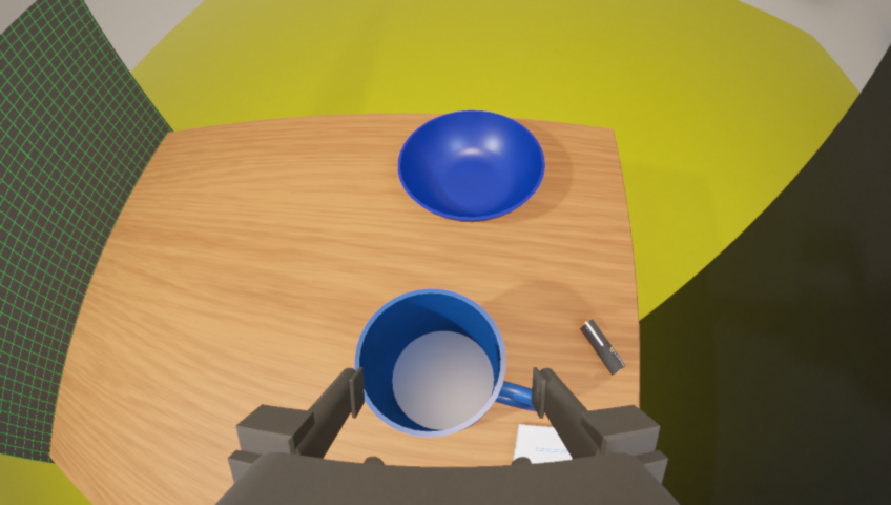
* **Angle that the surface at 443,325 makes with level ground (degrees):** 90 degrees
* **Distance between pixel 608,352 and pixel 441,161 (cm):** 25.4 cm
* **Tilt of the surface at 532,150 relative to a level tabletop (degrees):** 63 degrees
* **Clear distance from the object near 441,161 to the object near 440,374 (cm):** 8.4 cm
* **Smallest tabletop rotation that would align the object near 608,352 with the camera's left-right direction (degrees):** 61 degrees
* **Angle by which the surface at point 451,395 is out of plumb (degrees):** 90 degrees
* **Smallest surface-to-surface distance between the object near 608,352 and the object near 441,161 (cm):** 11.4 cm
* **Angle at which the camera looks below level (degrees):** 62 degrees
